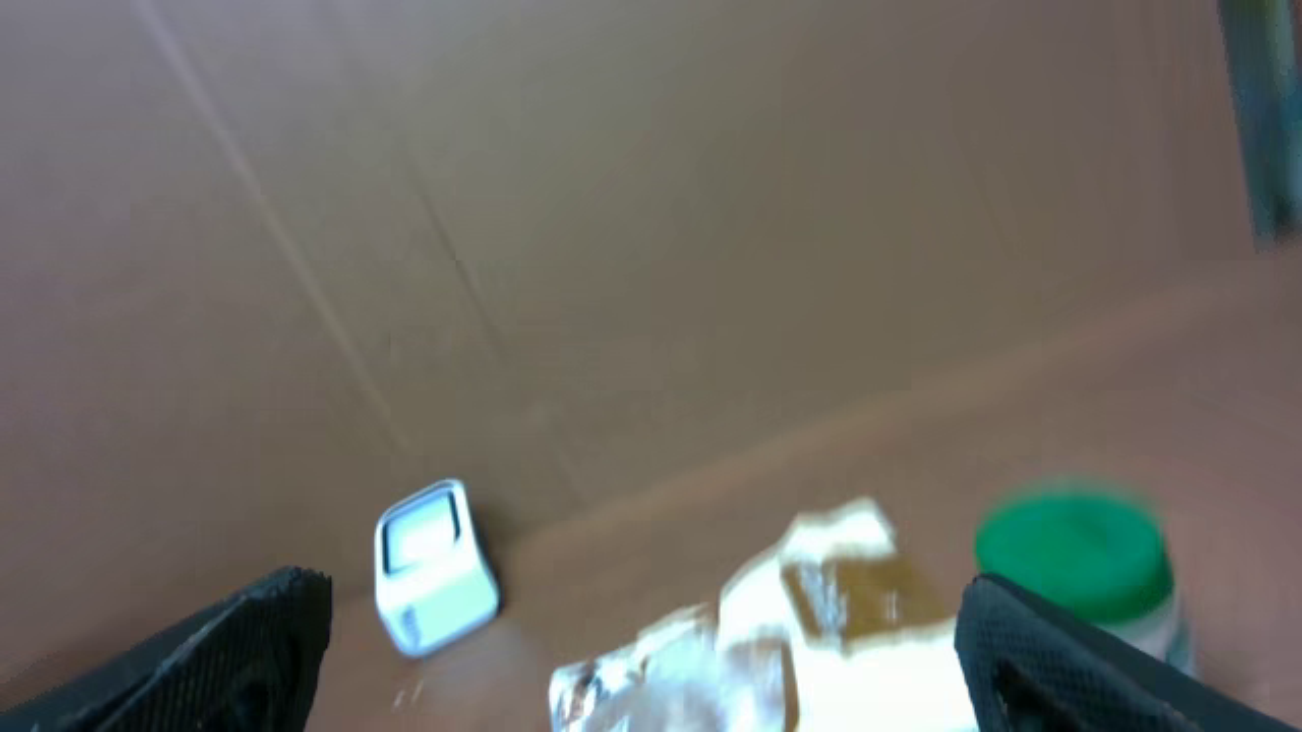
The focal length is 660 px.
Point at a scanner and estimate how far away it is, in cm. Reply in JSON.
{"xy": [432, 566], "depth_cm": 54.1}
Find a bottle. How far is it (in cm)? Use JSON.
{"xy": [1073, 560], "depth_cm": 24.2}
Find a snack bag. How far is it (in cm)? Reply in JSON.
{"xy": [763, 631], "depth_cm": 31.0}
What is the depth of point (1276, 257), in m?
0.527
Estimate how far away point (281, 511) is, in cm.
68.9
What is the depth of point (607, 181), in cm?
57.6
